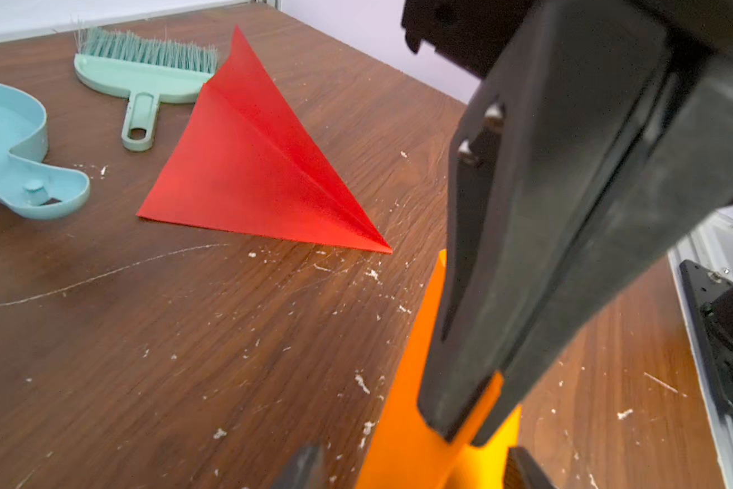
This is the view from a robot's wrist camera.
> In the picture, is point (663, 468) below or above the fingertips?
Below.
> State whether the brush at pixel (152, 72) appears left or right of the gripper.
left
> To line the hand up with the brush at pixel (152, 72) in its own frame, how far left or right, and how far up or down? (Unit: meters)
left by 0.251 / up by 0.059
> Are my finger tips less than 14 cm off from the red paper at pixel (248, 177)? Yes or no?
No.
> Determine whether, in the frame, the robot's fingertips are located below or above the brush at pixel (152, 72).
Below.
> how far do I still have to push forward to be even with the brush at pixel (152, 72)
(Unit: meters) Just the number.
0.335
